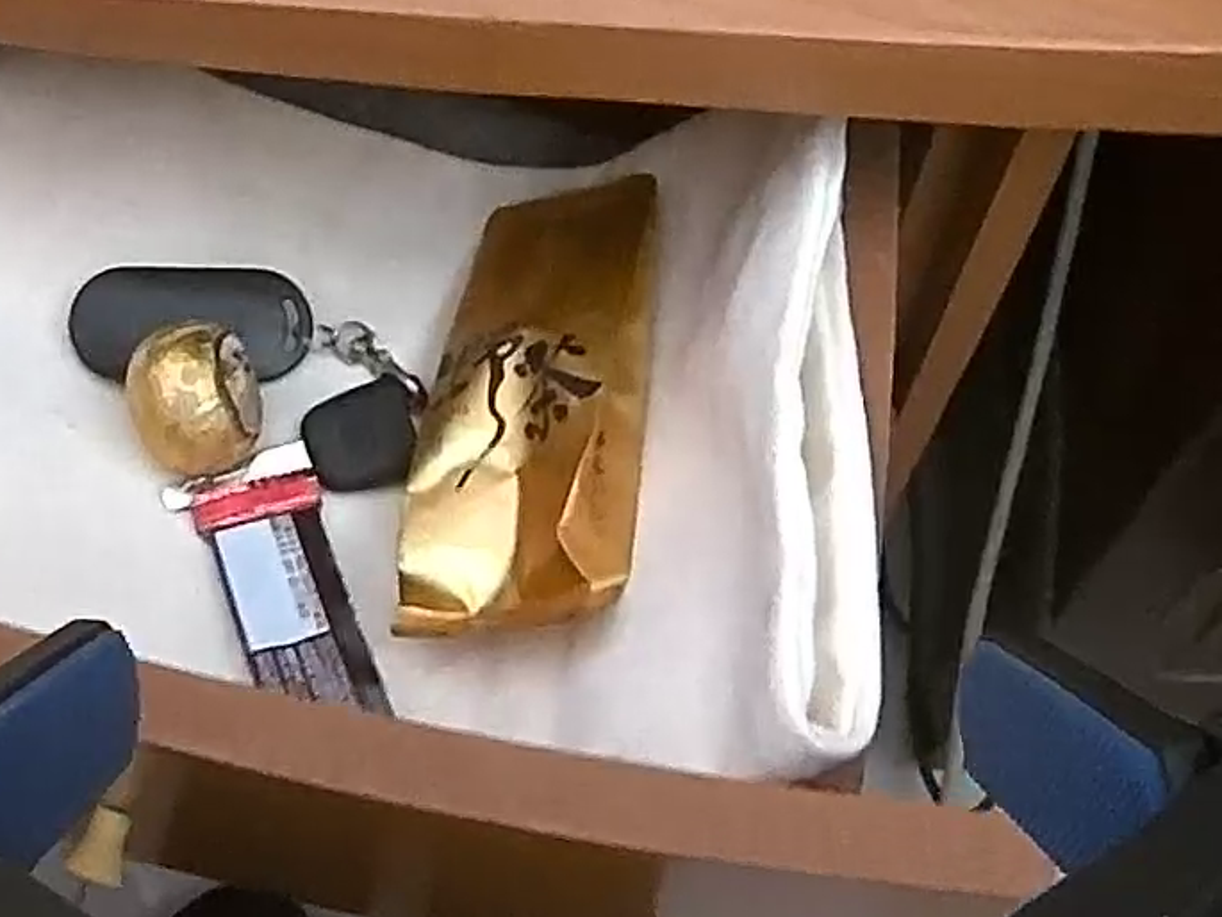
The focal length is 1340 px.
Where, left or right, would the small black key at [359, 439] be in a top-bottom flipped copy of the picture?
left
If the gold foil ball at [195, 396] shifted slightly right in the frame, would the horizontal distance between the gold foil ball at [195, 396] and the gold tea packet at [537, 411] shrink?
yes
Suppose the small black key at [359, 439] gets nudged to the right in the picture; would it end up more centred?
yes
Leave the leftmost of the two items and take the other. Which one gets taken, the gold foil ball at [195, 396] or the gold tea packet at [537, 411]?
the gold tea packet
